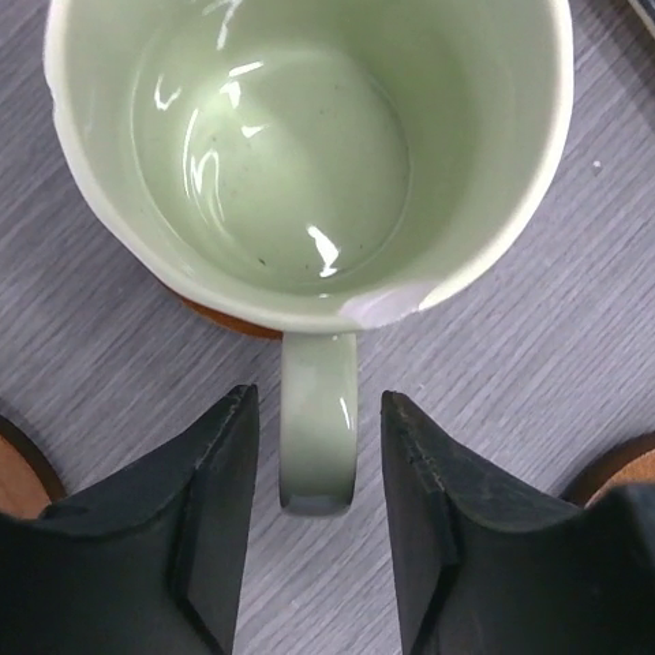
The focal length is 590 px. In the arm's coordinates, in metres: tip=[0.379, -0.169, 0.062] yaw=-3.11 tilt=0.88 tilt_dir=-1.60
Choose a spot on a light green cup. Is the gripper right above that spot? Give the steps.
Light green cup: at (309, 149)
Spot straight below the gripper: (317, 402)
Gap right in the image ≈ -0.002 m
Gap up in the image ≈ 0.072 m
Image right, in the arm's axes = (cos(yaw), sin(yaw)) = (cos(-3.11), sin(-3.11)) = (-1.000, -0.032)
Image up, in the arm's axes = (-sin(yaw), cos(yaw)) = (0.032, -1.000)
Move = gap right × image right + gap up × image up = -0.002 × (-1.000, -0.032) + 0.072 × (0.032, -1.000) = (0.004, -0.072) m
Target = tip + move = (0.379, -0.169) + (0.004, -0.072) = (0.383, -0.241) m
Length of the move = √(0.004² + (-0.072)²) = 0.072 m
Lined up (within 0.02 m)? 0.072 ≥ 0.02, so no
